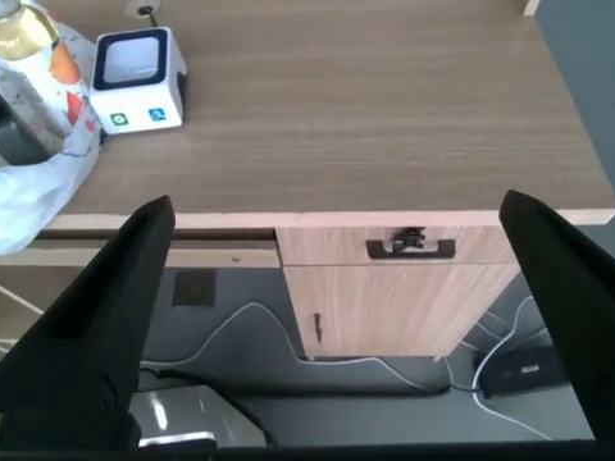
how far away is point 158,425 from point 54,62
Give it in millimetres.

about 757 mm

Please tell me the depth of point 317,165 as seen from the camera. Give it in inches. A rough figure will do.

about 19 in

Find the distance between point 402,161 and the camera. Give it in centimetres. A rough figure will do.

about 49 cm

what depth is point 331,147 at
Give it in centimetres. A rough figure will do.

about 51 cm

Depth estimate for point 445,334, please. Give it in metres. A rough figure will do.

about 0.75 m

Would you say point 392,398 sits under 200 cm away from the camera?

yes

